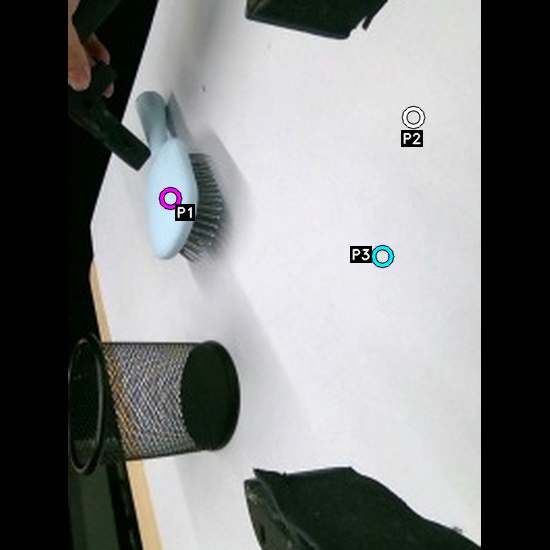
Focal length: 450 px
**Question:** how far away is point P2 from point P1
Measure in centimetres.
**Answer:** 20.0 centimetres

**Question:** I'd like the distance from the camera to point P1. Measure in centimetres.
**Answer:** 35.4 centimetres

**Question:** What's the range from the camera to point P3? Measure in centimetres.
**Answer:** 22.9 centimetres

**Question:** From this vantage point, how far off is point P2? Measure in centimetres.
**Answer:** 22.2 centimetres

